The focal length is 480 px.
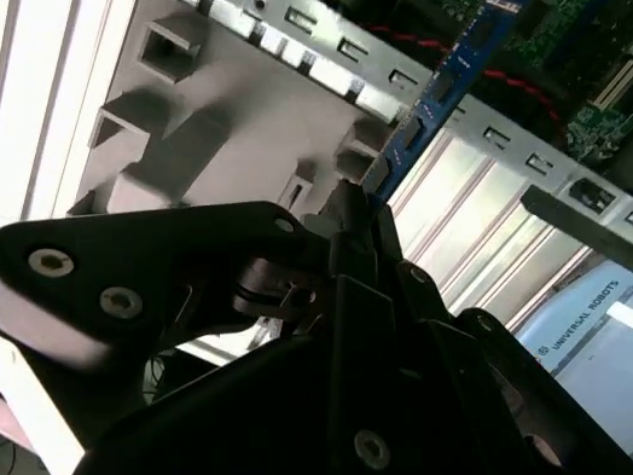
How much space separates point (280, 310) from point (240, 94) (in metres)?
0.277

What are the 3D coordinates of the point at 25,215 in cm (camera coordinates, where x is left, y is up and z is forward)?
(26.0, 1.9, 42.9)

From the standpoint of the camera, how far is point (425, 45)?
0.606 ft

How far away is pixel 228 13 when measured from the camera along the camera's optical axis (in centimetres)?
33.4

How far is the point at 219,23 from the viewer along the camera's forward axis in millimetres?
336

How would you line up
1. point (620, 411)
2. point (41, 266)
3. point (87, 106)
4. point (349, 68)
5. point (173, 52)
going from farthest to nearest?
point (620, 411) → point (87, 106) → point (173, 52) → point (349, 68) → point (41, 266)

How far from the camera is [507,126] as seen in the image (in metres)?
0.187

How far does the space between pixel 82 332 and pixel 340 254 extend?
6.0 cm

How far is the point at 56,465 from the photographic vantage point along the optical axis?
68 millimetres

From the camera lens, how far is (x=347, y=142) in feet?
1.182

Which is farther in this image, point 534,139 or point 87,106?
point 87,106

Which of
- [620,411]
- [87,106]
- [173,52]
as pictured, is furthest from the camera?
[620,411]

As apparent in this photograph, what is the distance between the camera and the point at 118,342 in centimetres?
6.7

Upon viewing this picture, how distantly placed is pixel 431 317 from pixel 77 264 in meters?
0.075

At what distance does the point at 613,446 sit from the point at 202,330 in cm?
8.7

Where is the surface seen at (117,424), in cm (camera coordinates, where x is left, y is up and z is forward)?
(2.6, -2.4, 6.1)

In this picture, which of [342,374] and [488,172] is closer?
[342,374]

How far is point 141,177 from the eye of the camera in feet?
0.805

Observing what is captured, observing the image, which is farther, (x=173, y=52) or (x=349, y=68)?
(x=173, y=52)

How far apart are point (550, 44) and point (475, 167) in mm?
99

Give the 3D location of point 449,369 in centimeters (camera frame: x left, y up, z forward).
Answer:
(-2.4, -2.4, 8.6)

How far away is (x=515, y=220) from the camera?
15.51 inches
